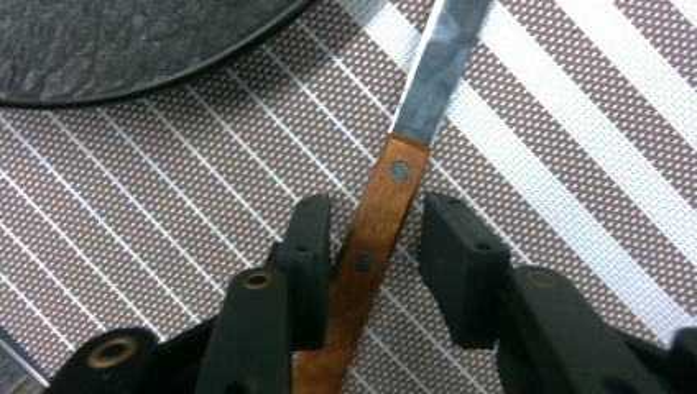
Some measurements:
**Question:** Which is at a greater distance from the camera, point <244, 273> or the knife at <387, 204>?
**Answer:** The knife at <387, 204>

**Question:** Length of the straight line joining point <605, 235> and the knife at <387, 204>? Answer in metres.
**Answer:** 0.072 m

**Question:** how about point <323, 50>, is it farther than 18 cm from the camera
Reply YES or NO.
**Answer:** NO

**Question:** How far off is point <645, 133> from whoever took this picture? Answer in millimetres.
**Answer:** 107 mm

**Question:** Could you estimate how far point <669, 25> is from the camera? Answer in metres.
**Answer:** 0.105 m

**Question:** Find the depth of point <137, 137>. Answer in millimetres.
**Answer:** 118 mm

